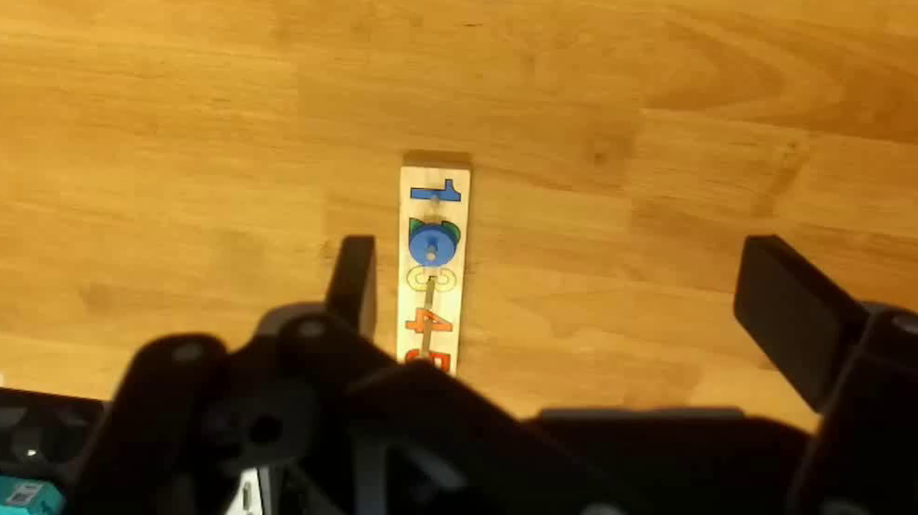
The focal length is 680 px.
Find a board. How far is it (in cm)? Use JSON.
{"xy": [448, 299], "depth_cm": 57.3}
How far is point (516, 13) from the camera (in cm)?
46.5
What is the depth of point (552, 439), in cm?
8.3
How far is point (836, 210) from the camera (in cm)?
51.9
